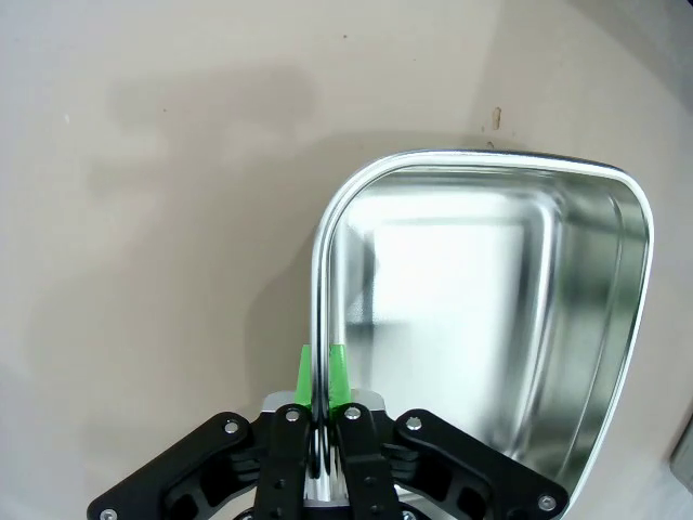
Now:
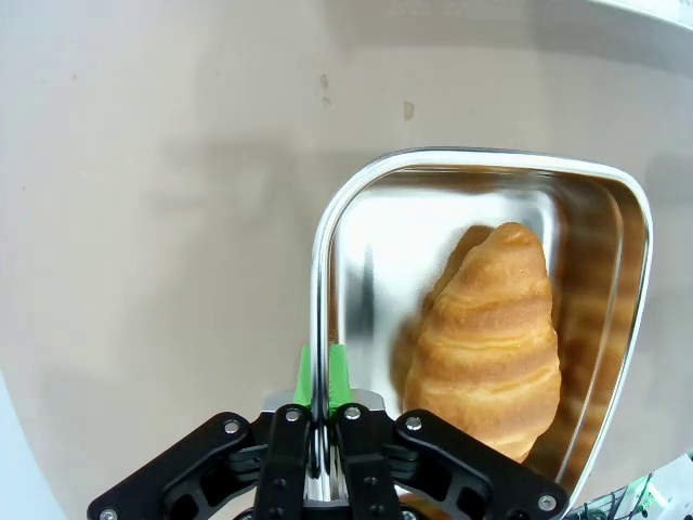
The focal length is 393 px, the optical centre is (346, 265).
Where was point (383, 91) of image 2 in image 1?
hidden
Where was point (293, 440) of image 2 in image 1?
on the gripper
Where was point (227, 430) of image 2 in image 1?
on the gripper
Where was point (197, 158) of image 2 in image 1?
[268, 161]
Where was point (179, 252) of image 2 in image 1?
[190, 301]
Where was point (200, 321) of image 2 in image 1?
[198, 404]
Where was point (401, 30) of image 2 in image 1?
[596, 94]
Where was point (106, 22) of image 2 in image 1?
out of view
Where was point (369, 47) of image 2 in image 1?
[561, 97]
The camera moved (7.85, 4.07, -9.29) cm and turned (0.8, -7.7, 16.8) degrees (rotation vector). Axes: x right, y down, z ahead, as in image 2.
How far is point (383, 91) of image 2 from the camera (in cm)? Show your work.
Same point in image 1: hidden, so can't triangulate
Depth ≈ 24.2 cm
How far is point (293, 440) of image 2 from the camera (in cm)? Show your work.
Same point in image 1: it moves with the camera, so can't triangulate
Depth ≈ 9.5 cm
